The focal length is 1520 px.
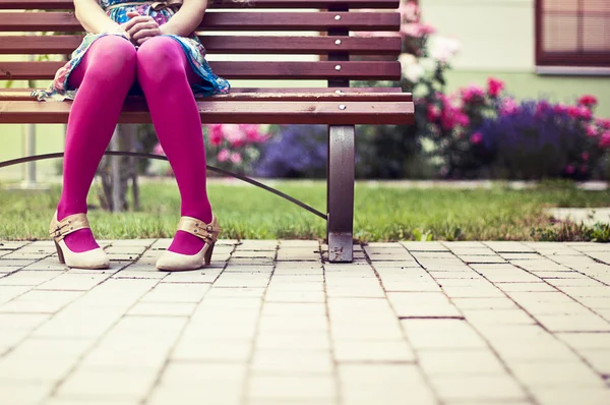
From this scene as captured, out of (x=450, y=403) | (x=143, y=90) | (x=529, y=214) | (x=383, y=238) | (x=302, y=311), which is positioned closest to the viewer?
(x=450, y=403)

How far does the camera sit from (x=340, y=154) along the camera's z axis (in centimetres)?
516

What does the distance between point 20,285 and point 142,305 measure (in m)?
0.65

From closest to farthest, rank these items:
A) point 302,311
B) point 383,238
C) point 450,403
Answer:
1. point 450,403
2. point 302,311
3. point 383,238

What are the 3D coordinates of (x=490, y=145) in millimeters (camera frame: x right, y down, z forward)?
(1703, -527, 13909)

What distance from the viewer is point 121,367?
295 cm

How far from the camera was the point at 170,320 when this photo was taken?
3648 millimetres

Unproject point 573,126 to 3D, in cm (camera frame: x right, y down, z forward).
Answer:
(249, -70, 1404)

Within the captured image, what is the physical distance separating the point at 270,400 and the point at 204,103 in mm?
2542

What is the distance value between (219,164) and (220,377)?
11499 millimetres

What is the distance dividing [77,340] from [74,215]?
5.22 feet

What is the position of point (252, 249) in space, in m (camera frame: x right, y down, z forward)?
(-0.20, 0.18, 5.91)

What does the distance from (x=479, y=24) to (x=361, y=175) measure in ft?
8.91

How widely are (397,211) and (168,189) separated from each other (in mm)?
3463

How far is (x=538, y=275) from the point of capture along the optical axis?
192 inches

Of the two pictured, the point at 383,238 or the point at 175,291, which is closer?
the point at 175,291

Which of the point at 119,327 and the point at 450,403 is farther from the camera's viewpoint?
the point at 119,327

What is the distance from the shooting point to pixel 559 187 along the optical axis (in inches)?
459

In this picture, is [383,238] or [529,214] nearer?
[383,238]

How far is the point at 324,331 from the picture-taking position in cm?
347

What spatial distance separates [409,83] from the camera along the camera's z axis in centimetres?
1393

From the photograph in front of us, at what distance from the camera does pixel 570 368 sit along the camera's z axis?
9.76 ft

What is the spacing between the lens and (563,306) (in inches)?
157
